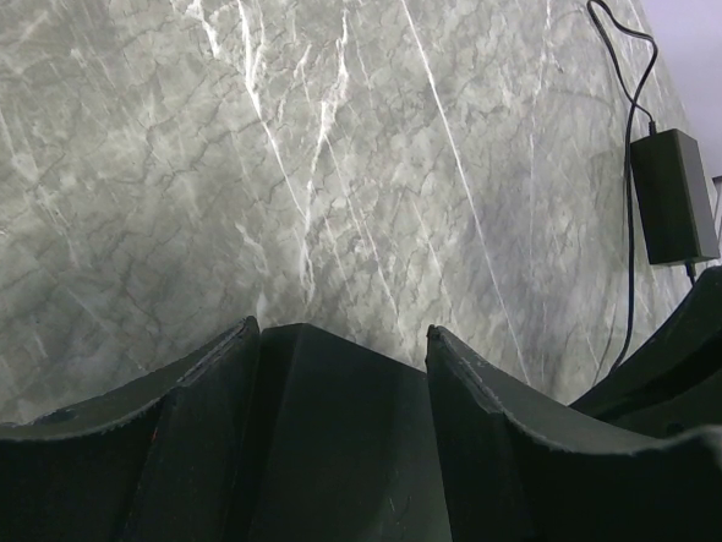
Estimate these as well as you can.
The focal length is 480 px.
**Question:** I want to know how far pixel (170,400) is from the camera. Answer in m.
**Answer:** Around 0.085 metres

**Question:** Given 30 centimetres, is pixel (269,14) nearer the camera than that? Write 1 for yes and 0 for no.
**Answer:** 1

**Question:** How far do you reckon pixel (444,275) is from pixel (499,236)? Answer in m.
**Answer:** Around 0.054 metres

